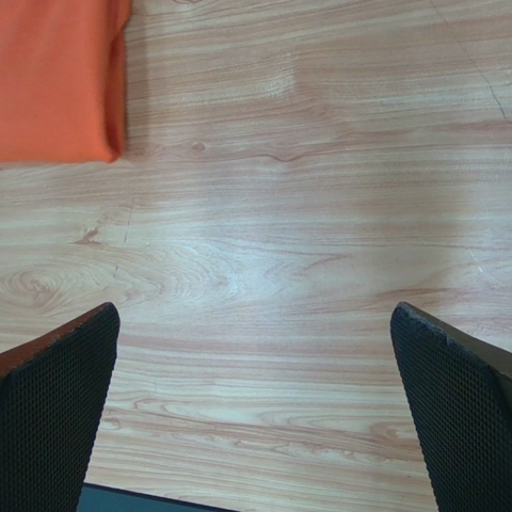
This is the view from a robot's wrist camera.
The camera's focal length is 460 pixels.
Lateral offset, tool tip to the orange cloth at pixel (10, 93)? -> 172 mm to the left
Distance the end effector must still advance to draw level with the orange cloth at pixel (10, 93)? -> roughly 204 mm
